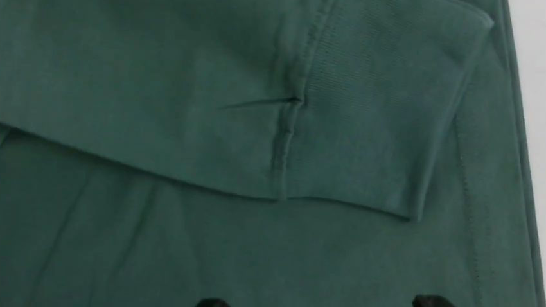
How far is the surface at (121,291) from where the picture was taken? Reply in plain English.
Estimated at 270 mm.

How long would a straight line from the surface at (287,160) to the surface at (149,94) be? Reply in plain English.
The distance is about 64 mm.

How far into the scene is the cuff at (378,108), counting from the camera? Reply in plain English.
Looks like 232 mm.

